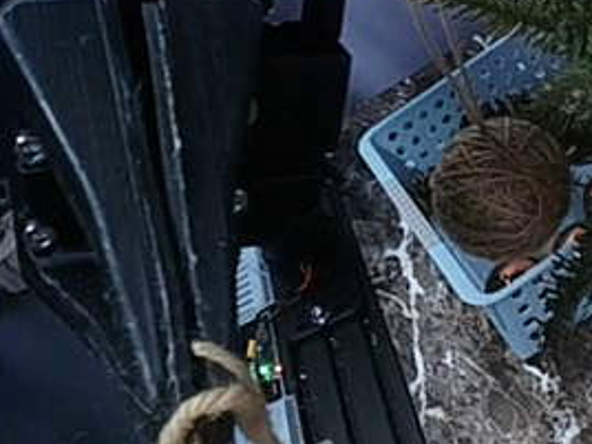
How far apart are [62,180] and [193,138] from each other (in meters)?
0.02

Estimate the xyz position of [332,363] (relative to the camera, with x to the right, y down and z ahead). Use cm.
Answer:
(2.9, 10.5, 56.0)

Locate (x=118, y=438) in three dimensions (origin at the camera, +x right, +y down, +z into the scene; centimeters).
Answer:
(-14.2, 18.2, 60.2)

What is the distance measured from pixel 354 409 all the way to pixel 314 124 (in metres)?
0.38

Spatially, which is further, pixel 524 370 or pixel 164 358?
pixel 524 370

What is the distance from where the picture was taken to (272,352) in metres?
0.59

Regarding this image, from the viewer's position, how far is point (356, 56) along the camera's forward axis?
0.79m

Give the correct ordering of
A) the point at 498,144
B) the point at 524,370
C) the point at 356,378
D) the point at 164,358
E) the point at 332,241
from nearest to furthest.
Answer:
the point at 164,358
the point at 498,144
the point at 524,370
the point at 356,378
the point at 332,241

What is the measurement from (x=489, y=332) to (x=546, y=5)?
0.956ft

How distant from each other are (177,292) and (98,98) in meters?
0.04

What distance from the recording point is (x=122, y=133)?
11.6cm

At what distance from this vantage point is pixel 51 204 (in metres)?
0.14

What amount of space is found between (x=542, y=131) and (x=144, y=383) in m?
0.22

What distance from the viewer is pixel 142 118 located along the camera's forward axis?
120 millimetres

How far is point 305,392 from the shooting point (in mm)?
548

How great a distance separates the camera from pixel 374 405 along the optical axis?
1.683ft

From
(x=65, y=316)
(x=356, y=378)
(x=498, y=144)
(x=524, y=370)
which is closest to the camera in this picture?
(x=65, y=316)

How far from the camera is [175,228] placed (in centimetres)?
11.0

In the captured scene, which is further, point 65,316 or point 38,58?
point 65,316

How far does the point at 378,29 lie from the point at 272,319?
33.7 cm

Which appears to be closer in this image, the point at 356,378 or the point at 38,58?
the point at 38,58

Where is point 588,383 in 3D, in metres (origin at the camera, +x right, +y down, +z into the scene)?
(0.183, 0.101, 0.444)

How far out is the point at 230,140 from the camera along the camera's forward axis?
12.1cm
